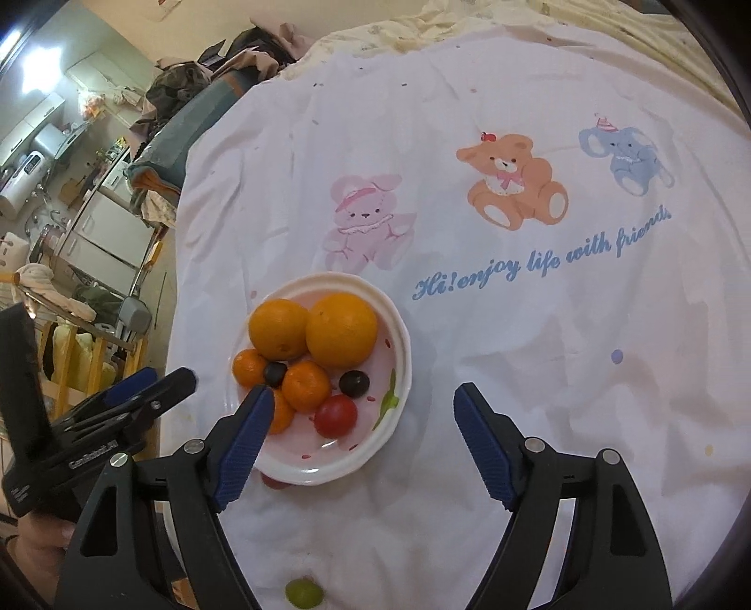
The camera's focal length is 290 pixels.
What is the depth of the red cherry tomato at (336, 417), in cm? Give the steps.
Actual span ≈ 3.1 cm
Edge pixels: (322, 403), (350, 431)
Span in the image = √((350 − 322)² + (431 − 403)²) = 40 px
Depth = focal length × actual span ÷ span in the image = 290 × 3.1 ÷ 40 = 22.5 cm
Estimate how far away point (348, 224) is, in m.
0.315
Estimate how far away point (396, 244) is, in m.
0.276
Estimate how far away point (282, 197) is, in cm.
38.1
